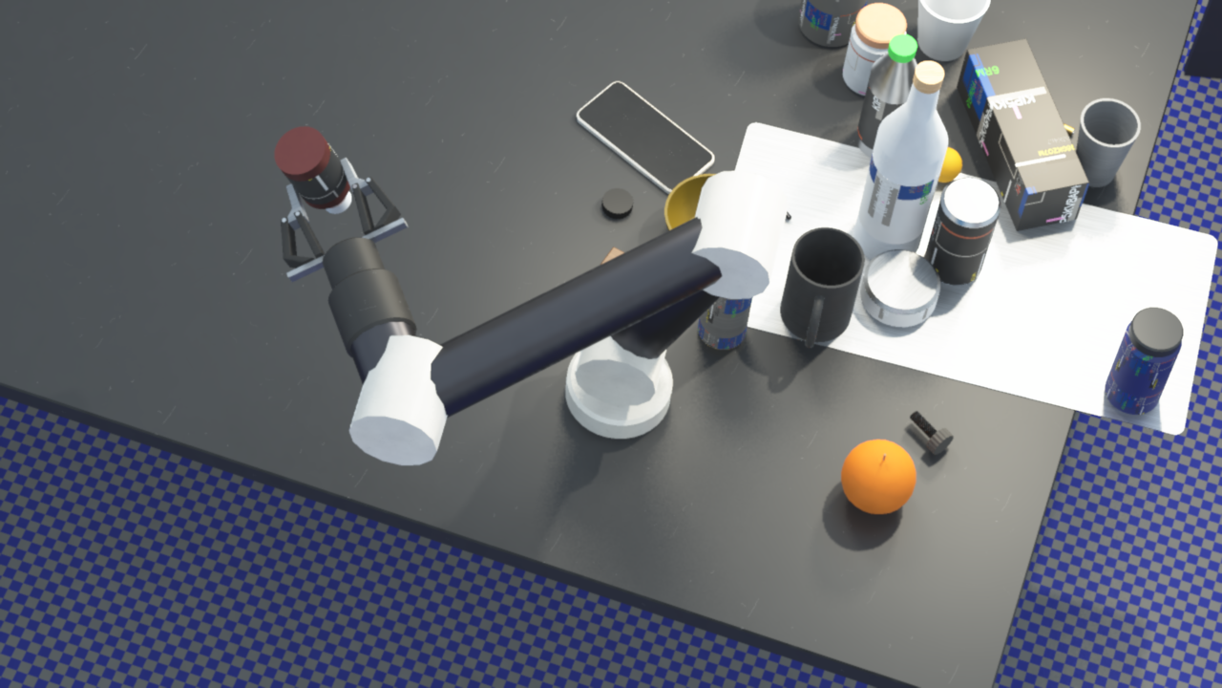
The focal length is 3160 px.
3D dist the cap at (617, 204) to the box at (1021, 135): 0.46 meters
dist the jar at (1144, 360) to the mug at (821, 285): 0.35 meters
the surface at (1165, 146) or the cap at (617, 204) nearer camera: The cap at (617, 204)
